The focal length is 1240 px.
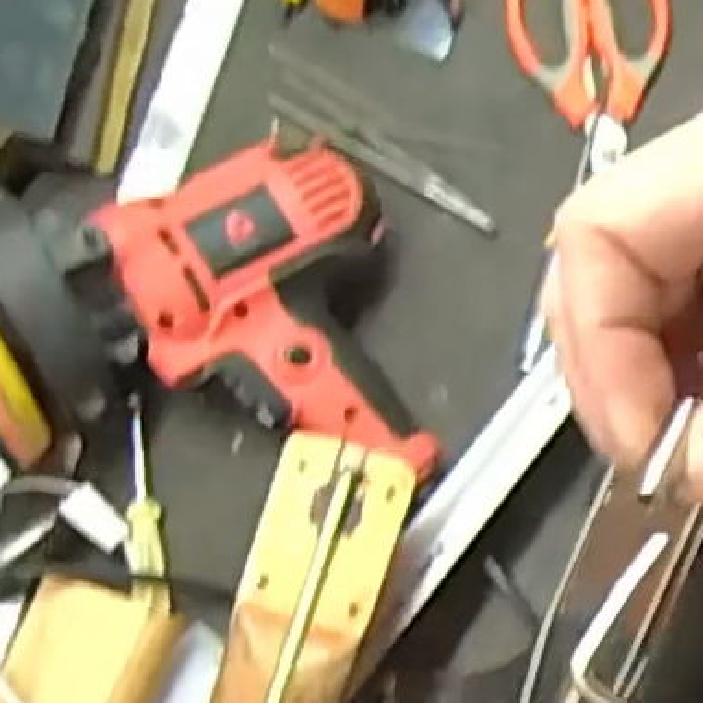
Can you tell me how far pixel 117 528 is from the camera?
596 millimetres

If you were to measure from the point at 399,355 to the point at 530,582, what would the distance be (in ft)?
0.430

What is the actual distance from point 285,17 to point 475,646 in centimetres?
35.2

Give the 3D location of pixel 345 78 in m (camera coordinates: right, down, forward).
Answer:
(-0.002, -0.142, 0.671)

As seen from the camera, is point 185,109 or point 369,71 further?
point 185,109

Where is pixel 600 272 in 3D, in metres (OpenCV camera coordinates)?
(0.050, -0.016, 0.251)

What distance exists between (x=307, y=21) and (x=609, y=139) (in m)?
0.175

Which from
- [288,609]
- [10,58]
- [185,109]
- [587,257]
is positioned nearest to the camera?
[587,257]

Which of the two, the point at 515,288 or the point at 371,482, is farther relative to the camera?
the point at 515,288

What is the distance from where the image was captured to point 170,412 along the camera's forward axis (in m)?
0.612

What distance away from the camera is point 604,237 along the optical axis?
251 mm

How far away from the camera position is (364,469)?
0.518 m

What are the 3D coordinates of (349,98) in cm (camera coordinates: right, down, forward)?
(0.0, -13.0, 66.4)

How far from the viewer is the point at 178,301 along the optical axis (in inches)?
22.59

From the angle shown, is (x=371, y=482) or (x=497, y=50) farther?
(x=497, y=50)

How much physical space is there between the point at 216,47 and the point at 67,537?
75.3cm

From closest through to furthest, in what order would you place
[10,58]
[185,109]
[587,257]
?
[587,257]
[10,58]
[185,109]

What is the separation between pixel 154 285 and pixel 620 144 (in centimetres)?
25.2

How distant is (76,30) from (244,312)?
183 mm

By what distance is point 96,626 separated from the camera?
57.2cm

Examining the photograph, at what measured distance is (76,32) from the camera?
2.142ft

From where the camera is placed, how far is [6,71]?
2.103 feet

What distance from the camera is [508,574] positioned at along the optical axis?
0.568m
